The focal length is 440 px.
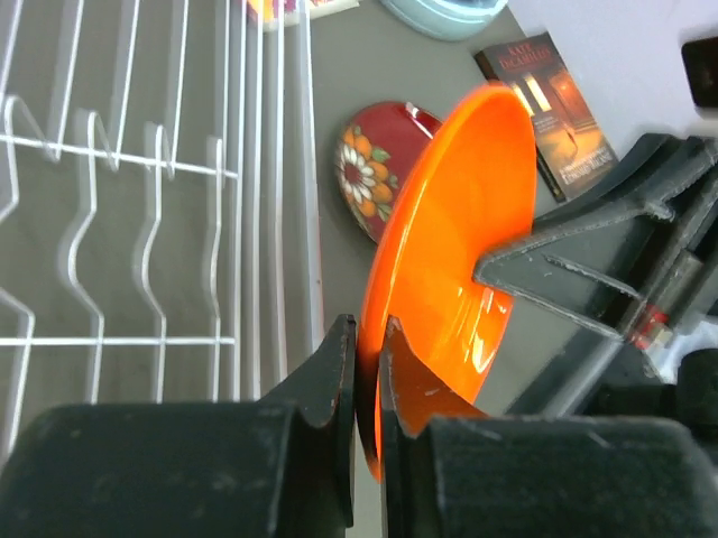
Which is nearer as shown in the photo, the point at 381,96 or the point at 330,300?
the point at 330,300

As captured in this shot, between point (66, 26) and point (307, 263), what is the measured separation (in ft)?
0.730

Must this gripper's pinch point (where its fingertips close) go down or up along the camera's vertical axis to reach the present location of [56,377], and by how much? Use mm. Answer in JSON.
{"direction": "down", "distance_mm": 38}

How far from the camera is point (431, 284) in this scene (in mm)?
191

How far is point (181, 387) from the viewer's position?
0.853 feet

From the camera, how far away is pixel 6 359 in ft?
0.734

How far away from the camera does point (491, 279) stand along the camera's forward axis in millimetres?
216

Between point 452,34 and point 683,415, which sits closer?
point 683,415

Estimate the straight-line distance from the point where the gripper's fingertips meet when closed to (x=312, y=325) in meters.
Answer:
0.169

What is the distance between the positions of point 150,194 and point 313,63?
0.620ft

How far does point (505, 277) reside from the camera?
0.710 ft

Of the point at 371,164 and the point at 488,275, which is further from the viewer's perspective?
the point at 371,164

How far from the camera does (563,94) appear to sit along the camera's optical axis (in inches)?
21.23

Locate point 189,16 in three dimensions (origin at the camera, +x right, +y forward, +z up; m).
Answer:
(-0.135, 0.332, 0.194)

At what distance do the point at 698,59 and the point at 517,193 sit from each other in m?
0.119

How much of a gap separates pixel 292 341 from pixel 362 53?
0.283 metres

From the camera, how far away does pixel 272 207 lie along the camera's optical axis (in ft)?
1.057

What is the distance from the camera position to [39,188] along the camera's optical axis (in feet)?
0.828

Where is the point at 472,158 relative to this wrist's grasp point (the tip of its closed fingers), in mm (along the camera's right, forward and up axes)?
(43, 27, 64)

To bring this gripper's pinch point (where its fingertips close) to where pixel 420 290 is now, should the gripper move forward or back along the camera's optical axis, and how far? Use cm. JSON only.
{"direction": "forward", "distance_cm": 3.4}

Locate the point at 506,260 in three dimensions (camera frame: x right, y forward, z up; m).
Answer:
(0.069, 0.213, 0.004)

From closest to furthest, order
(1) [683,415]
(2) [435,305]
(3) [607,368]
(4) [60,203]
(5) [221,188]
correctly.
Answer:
(2) [435,305], (4) [60,203], (5) [221,188], (1) [683,415], (3) [607,368]

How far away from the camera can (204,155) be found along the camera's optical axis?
30.7 centimetres

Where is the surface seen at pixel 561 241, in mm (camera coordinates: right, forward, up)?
(95, 210, 14)

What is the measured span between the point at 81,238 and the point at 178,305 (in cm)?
6.7

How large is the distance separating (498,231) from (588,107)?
0.480m

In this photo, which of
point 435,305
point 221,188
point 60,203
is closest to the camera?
point 435,305
